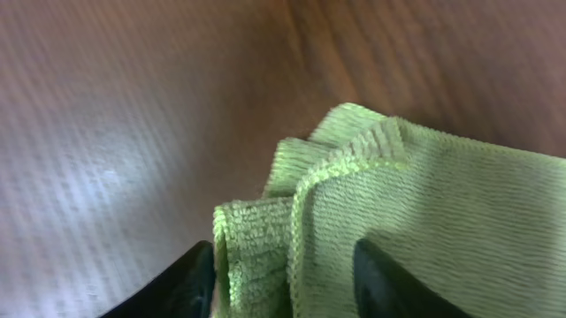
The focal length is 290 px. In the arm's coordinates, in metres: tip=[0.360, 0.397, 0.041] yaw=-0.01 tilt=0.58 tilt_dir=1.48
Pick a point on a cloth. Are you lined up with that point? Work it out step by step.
Cloth: at (453, 199)
Spot straight below the gripper: (278, 257)
Error right in the picture ≈ 0.080 m
Error up in the picture ≈ 0.022 m
Picture right, in the arm's axes = (cos(yaw), sin(yaw)) = (cos(-0.01), sin(-0.01)) = (1.000, -0.010)
Picture up, in the arm's axes = (-sin(yaw), cos(yaw)) = (0.010, 1.000)
Move = error right × picture right + error up × picture up = 0.080 × (1.000, -0.010) + 0.022 × (0.010, 1.000) = (0.080, 0.021) m
Target = tip + move = (0.360, 0.397) + (0.080, 0.021) = (0.440, 0.418) m
Distance to move = √(0.080² + 0.021²) = 0.083 m
Lined up (within 0.02 m)? 0.083 ≥ 0.02, so no
